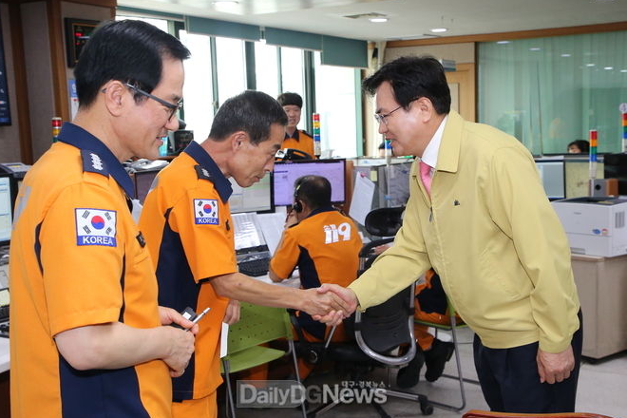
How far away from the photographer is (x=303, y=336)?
10.8 ft

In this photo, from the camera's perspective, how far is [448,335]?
450 centimetres

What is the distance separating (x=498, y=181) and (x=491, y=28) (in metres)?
8.97

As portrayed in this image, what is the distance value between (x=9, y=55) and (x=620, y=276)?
383 cm

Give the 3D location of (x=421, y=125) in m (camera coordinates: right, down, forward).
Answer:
(0.31, -0.24, 1.92)

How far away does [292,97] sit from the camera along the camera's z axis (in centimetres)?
555

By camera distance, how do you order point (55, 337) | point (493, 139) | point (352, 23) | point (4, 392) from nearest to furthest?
point (55, 337) → point (493, 139) → point (4, 392) → point (352, 23)

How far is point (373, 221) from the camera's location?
3813 mm

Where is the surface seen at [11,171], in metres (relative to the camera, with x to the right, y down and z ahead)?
(-1.25, -0.16, 2.76)

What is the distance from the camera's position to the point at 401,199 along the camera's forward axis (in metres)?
4.58

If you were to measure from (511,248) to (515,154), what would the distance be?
0.82 feet

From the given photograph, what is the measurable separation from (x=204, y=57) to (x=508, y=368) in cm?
710

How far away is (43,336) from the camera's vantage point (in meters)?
1.11

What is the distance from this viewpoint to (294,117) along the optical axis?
5569mm

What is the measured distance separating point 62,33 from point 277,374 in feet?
7.63

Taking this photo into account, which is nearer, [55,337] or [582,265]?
[55,337]

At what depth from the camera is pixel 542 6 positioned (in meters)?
7.97

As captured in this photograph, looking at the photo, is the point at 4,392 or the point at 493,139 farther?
the point at 4,392

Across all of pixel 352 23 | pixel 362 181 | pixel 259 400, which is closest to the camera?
pixel 259 400

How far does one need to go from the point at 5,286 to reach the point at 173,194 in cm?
131

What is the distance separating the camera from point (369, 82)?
6.82 feet

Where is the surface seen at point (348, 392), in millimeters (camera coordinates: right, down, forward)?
(185, 980, 3544)

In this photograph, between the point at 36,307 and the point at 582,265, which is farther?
the point at 582,265
